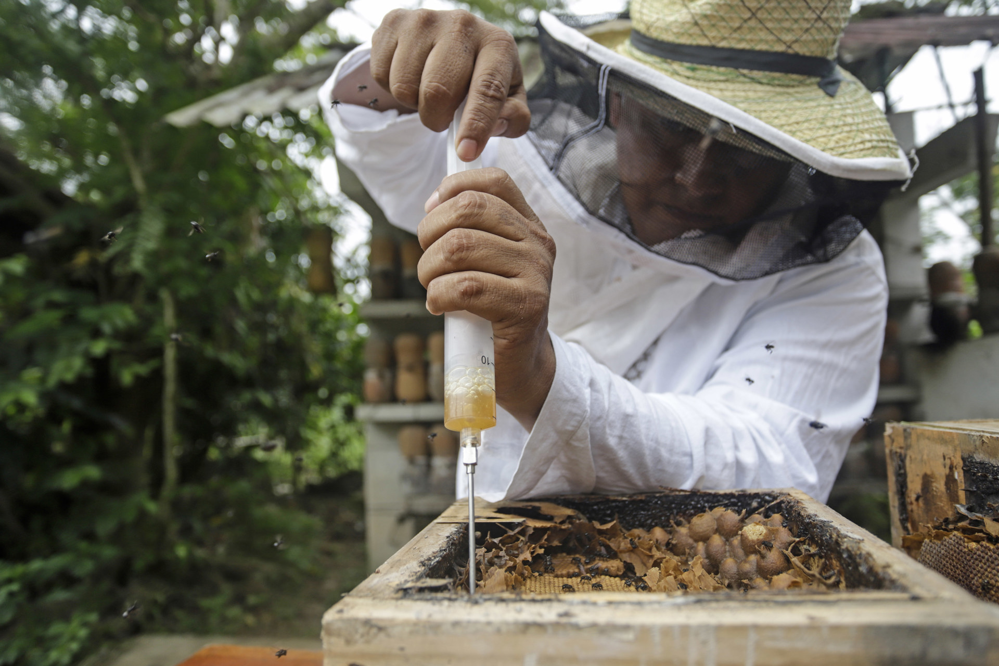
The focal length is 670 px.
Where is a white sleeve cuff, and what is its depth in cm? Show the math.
Pixel: (559, 434)
Edge pixels: (547, 494), (576, 346)
Size in pixels = sqrt((576 - 547)^2 + (494 - 346)^2) = 151 px
True size ≈ 9.3 cm
Depth = focal length * true size / size in pixels = 670 * 9.3 / 151 = 41.3 cm
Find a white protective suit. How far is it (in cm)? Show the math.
Pixel: (651, 333)
Edge pixels: (320, 97), (847, 444)
Size in pixels = sqrt((847 - 320)^2 + (444 - 97)^2) = 631 px
True size ≈ 52.8 cm
Depth = focal length * true size / size in pixels = 670 * 52.8 / 631 = 56.1 cm
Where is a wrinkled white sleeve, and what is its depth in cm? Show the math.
Pixel: (725, 406)
Edge pixels: (507, 489), (881, 343)
Size in pixels = sqrt((881 - 507)^2 + (489 - 343)^2) = 401 px
True size ≈ 29.7 cm
Depth = focal length * true size / size in pixels = 670 * 29.7 / 401 = 49.6 cm
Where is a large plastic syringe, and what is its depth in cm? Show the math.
Pixel: (468, 361)
Edge pixels: (460, 106), (472, 593)
Size in pixels = sqrt((472 - 460)^2 + (593 - 106)^2) = 487 px
True size ≈ 25.3 cm
Depth = focal length * true size / size in pixels = 670 * 25.3 / 487 = 34.8 cm
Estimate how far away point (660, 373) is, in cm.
59.3
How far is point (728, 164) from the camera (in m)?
0.488
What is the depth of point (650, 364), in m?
0.601
